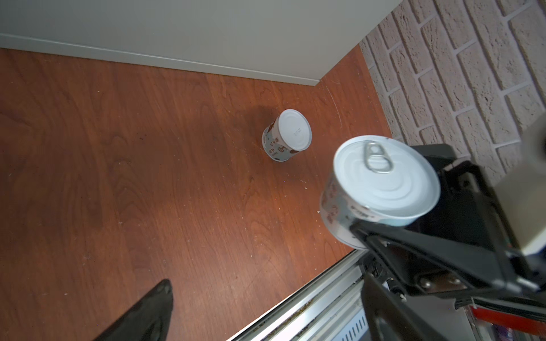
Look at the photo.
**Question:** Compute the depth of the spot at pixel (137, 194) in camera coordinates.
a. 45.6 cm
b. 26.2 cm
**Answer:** b

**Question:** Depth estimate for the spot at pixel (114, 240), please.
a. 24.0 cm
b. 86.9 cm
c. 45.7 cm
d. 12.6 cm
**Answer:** a

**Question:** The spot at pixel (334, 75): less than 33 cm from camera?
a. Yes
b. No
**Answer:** b

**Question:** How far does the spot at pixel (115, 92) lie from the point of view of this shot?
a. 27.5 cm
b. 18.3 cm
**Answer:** a

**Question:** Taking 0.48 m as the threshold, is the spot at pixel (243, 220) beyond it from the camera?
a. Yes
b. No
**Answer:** b

